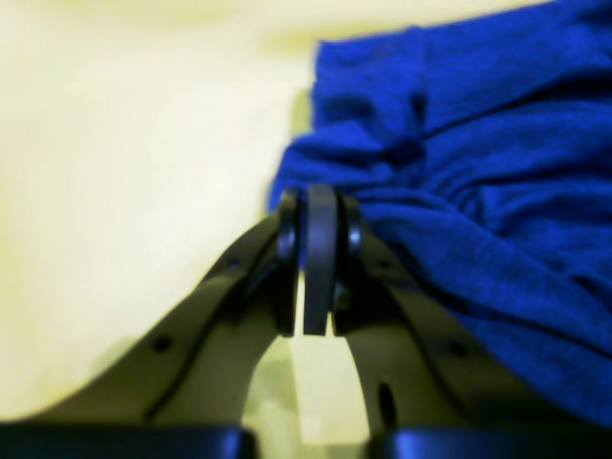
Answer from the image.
Input: Please report the distance between the lens and the point at (105, 99). Answer in a sentence.
Output: The camera is separated from the point at (105, 99) by 15.4 cm.
Input: What's the distance to the point at (339, 35) from the camera position? Answer in a sentence.
Output: The point at (339, 35) lies at roughly 17.4 cm from the camera.
Input: distance camera the point at (344, 203)
Answer in a sentence.
Output: Judging by eye, the point at (344, 203) is 10.1 cm from the camera.
